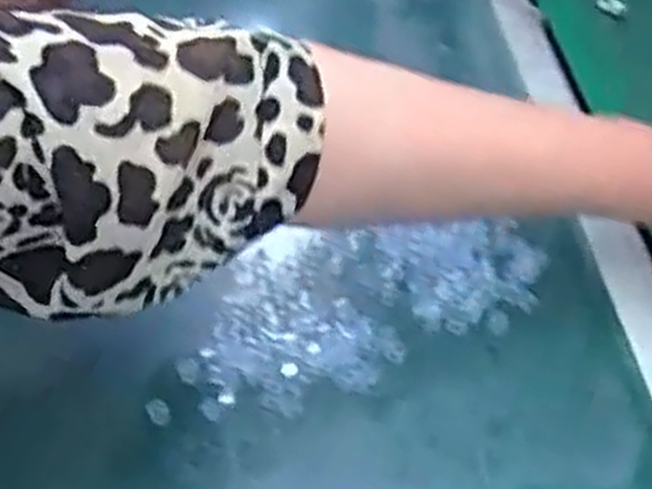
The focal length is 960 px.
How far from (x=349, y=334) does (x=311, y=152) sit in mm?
119

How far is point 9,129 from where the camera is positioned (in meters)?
0.304

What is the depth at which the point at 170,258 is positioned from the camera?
38.7 centimetres

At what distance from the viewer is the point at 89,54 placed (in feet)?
1.073

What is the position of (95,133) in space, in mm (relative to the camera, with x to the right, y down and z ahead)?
(-76, -37, 323)

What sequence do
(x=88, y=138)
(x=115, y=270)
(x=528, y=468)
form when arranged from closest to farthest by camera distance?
(x=88, y=138) < (x=115, y=270) < (x=528, y=468)

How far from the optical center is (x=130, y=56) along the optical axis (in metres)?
0.339

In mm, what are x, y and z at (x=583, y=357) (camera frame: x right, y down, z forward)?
(125, 55, 456)

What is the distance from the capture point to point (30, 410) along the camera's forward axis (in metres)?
0.442

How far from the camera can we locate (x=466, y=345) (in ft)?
1.534

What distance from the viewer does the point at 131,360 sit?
458 millimetres

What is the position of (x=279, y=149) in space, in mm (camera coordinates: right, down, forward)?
(-18, -37, 377)

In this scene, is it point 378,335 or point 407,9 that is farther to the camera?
point 407,9

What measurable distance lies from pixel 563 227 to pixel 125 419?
24.0 centimetres

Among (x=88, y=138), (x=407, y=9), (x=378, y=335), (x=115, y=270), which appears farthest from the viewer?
(x=407, y=9)

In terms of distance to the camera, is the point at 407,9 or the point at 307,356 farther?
the point at 407,9

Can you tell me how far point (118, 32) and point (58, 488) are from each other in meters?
0.200

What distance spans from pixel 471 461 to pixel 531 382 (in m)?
0.051

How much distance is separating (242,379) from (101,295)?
0.104m

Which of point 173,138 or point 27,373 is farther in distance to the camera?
point 27,373

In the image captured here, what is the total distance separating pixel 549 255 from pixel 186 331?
188 millimetres

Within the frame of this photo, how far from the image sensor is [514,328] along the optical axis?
0.470 metres

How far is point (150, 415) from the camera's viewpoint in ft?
1.455
